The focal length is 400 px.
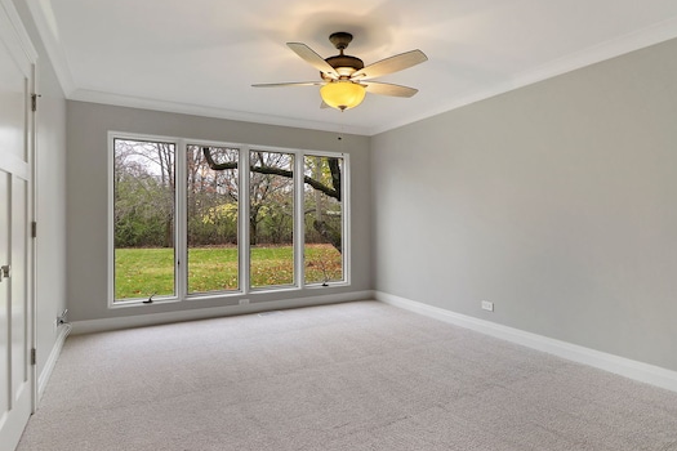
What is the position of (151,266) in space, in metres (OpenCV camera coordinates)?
(-2.28, 0.49, 4.88)

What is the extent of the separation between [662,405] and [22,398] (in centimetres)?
403

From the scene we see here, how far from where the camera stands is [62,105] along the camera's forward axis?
4.04 metres

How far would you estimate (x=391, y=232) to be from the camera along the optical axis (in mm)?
5861

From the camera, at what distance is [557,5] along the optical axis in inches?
105

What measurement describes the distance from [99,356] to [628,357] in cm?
454

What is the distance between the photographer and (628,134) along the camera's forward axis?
3166 mm

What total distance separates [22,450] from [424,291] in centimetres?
418

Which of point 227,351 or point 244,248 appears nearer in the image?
point 227,351

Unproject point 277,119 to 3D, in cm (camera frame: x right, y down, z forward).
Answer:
(-83, -145, 545)

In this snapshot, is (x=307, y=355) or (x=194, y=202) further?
(x=194, y=202)

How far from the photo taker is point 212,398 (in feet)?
9.25

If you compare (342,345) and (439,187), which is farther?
(439,187)

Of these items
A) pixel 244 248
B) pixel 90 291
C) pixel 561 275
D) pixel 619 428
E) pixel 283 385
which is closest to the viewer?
pixel 619 428

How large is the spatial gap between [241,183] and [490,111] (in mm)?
3206

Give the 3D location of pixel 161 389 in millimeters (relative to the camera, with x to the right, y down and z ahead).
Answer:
(-1308, 1217, 2976)

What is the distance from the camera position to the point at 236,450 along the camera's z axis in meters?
2.19

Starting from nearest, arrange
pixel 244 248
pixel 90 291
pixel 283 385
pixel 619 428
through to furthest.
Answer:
1. pixel 619 428
2. pixel 283 385
3. pixel 90 291
4. pixel 244 248

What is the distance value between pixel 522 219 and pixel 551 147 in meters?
0.74

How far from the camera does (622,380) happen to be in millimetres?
3110

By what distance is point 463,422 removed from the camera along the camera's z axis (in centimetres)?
249

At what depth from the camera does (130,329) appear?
15.1 ft

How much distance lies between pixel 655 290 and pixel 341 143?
13.9 feet
